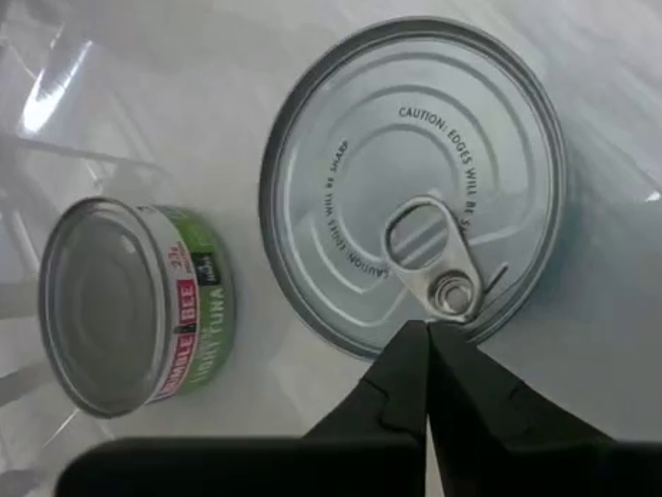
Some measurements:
<question>If you counted objects on each side of the photo's vertical midline, which side's count, right or left, would leave out the silver lid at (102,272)?</question>
<answer>right</answer>
<question>Is the left half of the image free of the silver lid?</question>
<answer>no</answer>
